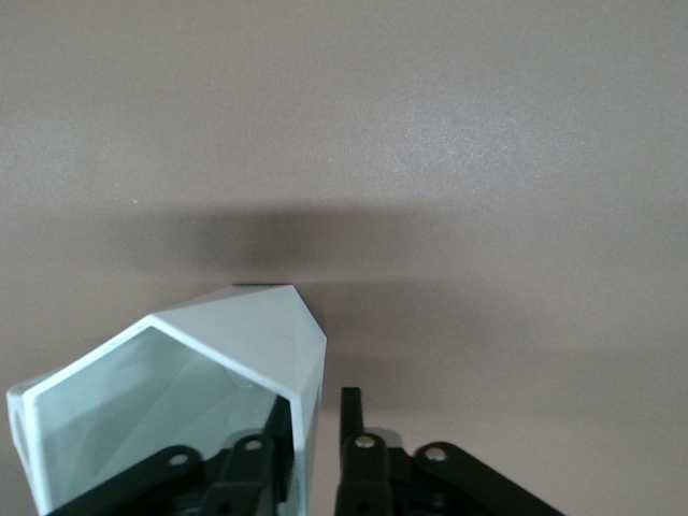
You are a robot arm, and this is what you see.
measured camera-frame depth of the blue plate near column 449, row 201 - no blue plate visible
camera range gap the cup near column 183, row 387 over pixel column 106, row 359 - 0.04 m
